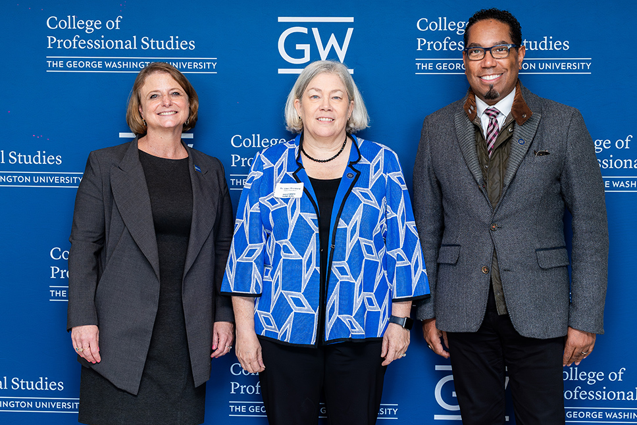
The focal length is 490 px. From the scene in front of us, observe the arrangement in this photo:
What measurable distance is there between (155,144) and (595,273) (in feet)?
5.94

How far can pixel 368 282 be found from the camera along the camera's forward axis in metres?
1.83

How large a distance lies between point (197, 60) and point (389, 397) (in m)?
1.95

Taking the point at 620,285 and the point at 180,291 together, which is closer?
the point at 180,291

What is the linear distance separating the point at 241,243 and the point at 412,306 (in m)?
0.95

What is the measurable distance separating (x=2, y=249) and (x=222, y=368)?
1272 mm

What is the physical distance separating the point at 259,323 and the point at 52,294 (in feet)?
4.29

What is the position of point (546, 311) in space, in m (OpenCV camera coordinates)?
(0.85, 0.37, 1.81)

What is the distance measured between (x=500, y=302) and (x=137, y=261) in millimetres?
1393

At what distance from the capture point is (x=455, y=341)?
6.52 ft

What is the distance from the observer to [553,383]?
1846 mm

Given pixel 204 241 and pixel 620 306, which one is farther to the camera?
pixel 620 306

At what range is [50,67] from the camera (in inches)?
97.3

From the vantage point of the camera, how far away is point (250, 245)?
1.86 meters

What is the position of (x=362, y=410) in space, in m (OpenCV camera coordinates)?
(0.17, 0.75, 1.85)

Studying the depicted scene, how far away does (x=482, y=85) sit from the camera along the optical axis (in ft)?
6.14

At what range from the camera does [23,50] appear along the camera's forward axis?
97.6 inches

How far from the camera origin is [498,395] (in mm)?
1976

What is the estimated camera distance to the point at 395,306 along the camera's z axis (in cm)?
190

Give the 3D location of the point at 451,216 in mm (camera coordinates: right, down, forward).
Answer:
(531, 17, 1936)
